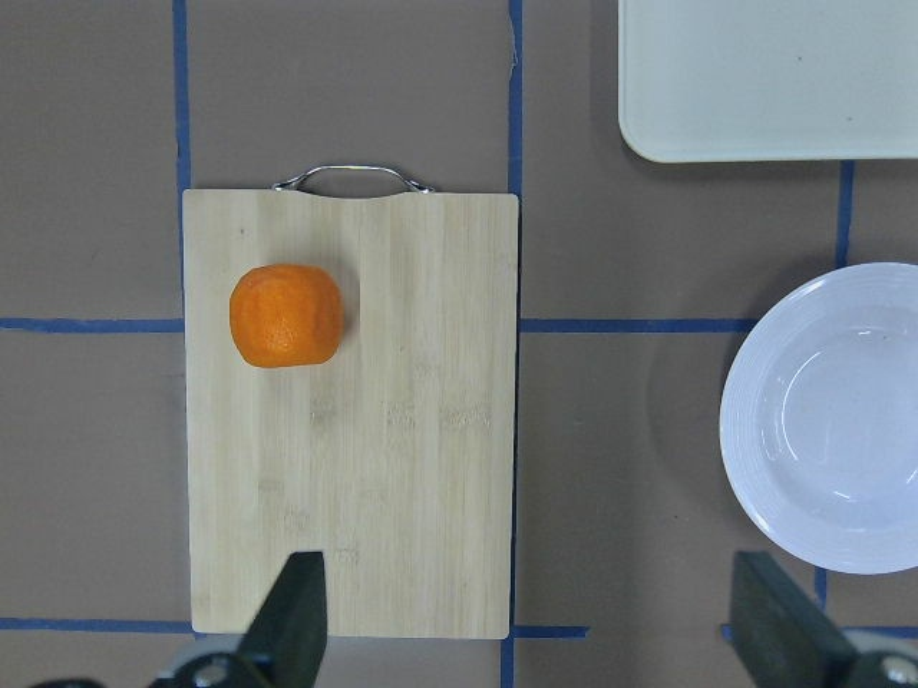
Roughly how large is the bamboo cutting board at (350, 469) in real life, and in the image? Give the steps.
Real size ≈ 32.9 cm
Opposite edges: (350, 199), (350, 635)
Size in the image = 635 − 199 = 436 px
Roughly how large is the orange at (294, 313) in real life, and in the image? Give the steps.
Real size ≈ 7.1 cm
Opposite edges: (229, 320), (342, 309)
Size in the image = √((342 − 229)² + (320 − 309)²) = 114 px
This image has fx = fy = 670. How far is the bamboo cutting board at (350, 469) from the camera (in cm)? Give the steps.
Depth = focal length × real size ÷ size in the image = 670 × 32.9 ÷ 436 = 50.6 cm
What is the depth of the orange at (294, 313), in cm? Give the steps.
Depth = focal length × real size ÷ size in the image = 670 × 7.1 ÷ 114 = 41.7 cm
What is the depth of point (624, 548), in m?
0.513
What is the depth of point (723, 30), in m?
0.471
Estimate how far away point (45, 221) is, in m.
0.492
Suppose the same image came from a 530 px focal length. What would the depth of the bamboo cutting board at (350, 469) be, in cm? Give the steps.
Depth = focal length × real size ÷ size in the image = 530 × 32.9 ÷ 436 = 40.0 cm
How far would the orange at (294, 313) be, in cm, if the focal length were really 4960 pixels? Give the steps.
Depth = focal length × real size ÷ size in the image = 4960 × 7.1 ÷ 114 = 308.9 cm
